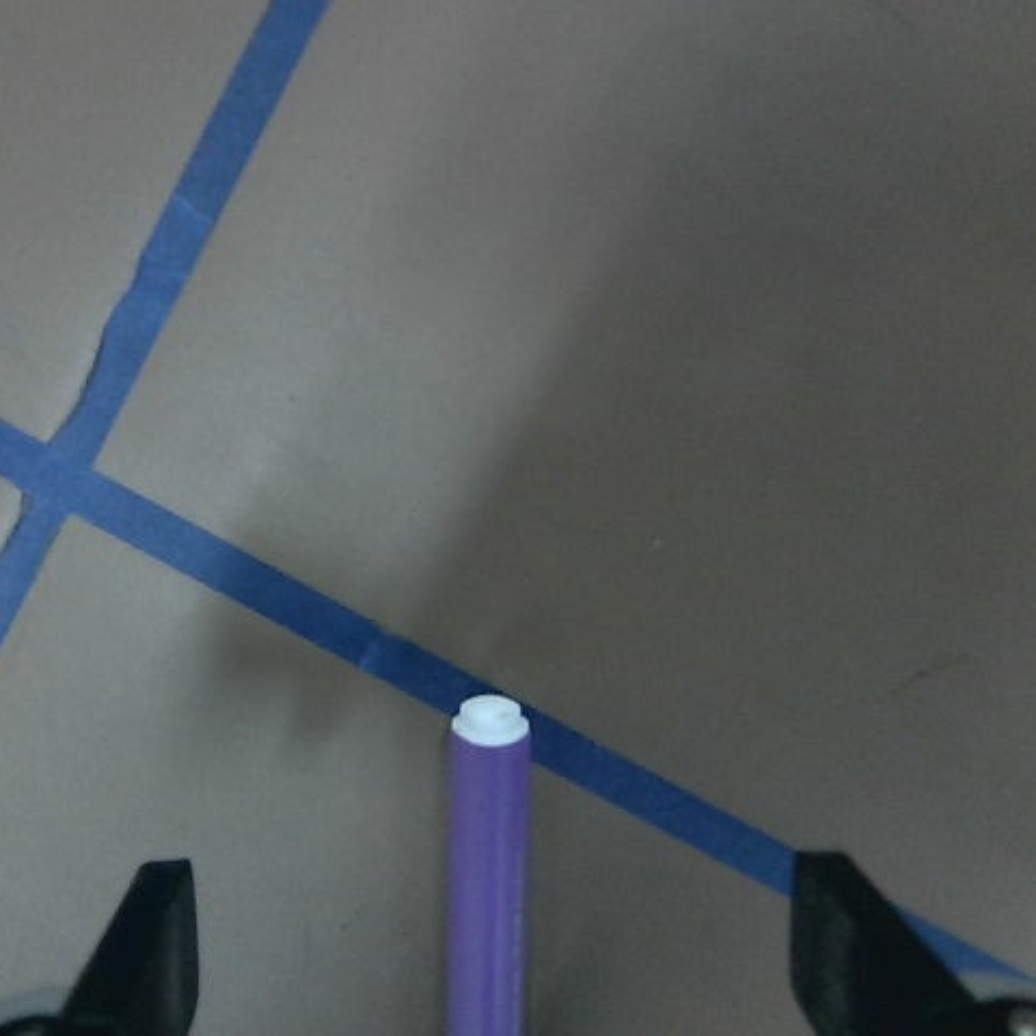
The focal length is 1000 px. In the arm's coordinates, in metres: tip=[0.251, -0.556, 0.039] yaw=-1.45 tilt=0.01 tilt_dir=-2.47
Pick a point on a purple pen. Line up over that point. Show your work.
Purple pen: at (493, 743)
Going straight down, the gripper lands at: (473, 791)
Offset right in the image: about 0.003 m
Offset up in the image: about 0.011 m
Image right, in the arm's axes = (cos(yaw), sin(yaw)) = (cos(-1.45), sin(-1.45)) = (0.121, -0.993)
Image up, in the arm's axes = (-sin(yaw), cos(yaw)) = (0.993, 0.121)
Move = offset right * image right + offset up * image up = 0.003 * (0.121, -0.993) + 0.011 * (0.993, 0.121) = (0.011, -0.002) m
Target = tip + move = (0.251, -0.556) + (0.011, -0.002) = (0.262, -0.558) m
Distance to move = sqrt(0.011^2 + (-0.002)^2) = 0.011 m
Already lined up (within 0.02 m)? 0.011 < 0.02, so yes
